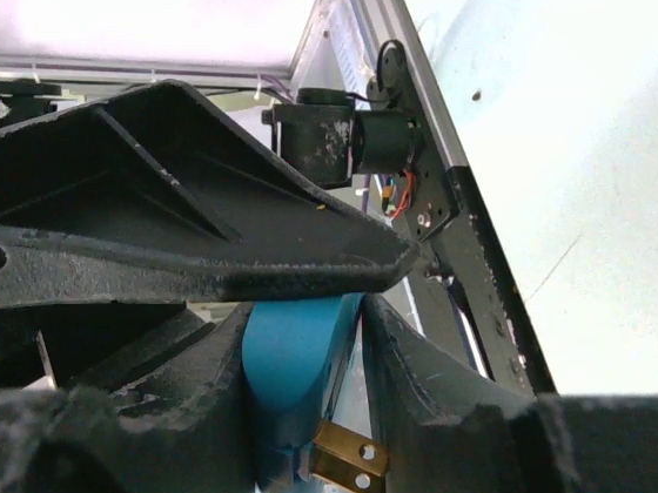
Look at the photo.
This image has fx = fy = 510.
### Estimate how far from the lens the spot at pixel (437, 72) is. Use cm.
46.8 cm

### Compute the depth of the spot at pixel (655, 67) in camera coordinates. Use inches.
11.2 in

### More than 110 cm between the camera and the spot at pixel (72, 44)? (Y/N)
N

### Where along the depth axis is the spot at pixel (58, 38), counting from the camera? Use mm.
666 mm

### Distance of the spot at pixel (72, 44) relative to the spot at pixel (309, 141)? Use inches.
18.1 in

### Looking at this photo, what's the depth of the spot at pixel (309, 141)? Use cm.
43.1 cm

